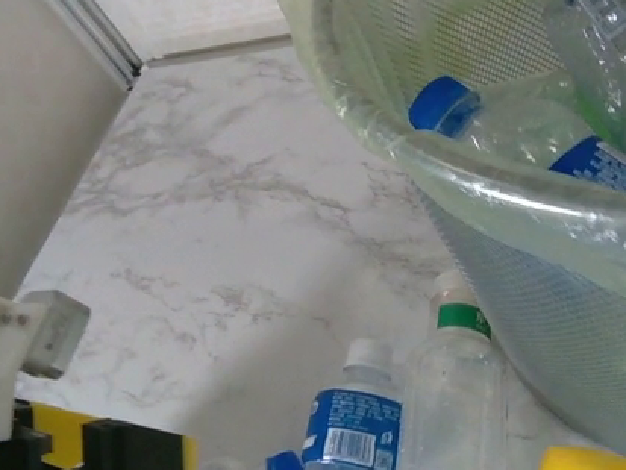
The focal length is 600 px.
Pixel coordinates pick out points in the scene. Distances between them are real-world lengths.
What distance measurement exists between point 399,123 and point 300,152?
44.3cm

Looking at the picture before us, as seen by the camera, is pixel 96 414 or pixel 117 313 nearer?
pixel 96 414

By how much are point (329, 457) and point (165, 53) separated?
68.3 cm

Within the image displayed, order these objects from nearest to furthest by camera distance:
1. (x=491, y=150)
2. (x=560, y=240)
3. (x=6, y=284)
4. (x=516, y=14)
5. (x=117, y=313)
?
1. (x=560, y=240)
2. (x=491, y=150)
3. (x=516, y=14)
4. (x=117, y=313)
5. (x=6, y=284)

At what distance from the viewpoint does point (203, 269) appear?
57.4 cm

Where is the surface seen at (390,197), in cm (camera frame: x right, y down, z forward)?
(6.7, -3.2, 53.2)

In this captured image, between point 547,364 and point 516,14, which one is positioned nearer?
point 547,364

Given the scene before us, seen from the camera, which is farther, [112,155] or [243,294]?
[112,155]

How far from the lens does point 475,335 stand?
0.388 meters

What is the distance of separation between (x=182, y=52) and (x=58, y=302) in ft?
2.050

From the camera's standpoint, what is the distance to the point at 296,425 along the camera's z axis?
17.55 inches

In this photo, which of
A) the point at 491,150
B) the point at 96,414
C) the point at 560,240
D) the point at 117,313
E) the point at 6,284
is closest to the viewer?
the point at 560,240

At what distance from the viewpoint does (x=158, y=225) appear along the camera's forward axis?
2.096 ft

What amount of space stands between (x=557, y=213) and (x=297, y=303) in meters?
0.377

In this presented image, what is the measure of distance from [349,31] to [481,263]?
0.330 ft

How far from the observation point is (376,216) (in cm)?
52.7

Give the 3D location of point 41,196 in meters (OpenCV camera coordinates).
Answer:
(-0.372, -0.053, 0.788)

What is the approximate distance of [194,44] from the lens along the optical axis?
0.828m

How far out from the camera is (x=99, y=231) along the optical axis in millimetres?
677

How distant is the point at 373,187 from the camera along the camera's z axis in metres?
0.547

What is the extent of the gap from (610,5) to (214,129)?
19.06 inches

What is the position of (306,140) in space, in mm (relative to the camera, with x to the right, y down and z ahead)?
(-7, -97, 618)

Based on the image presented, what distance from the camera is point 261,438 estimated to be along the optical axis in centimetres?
45.0
